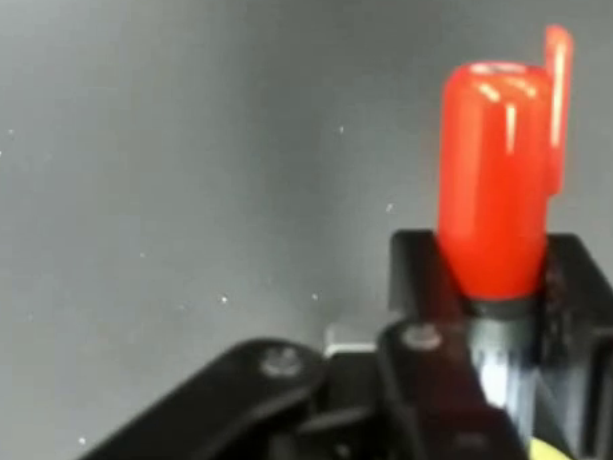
**Question:** Is the spot at pixel 375,298 less than 62 centimetres away from where the picture was taken?
**Answer:** yep

**Question:** Length of the straight line joining the spot at pixel 375,298 and the spot at pixel 66,66? Round it. Don't use digits.
**Answer:** twelve centimetres

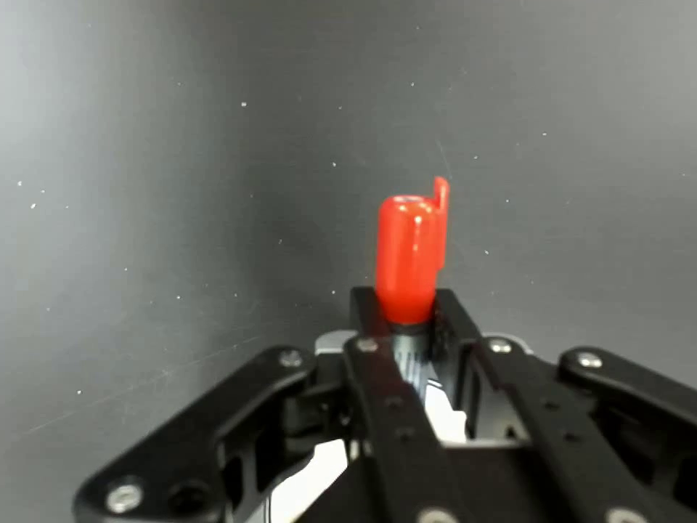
**Question:** Is the spot at pixel 630,105 less than 20 centimetres away from where the picture was taken?
**Answer:** nope

**Question:** Length of the straight line joining the spot at pixel 547,455 and the spot at pixel 127,131? Round it. Don't use digits.
**Answer:** twenty-six centimetres

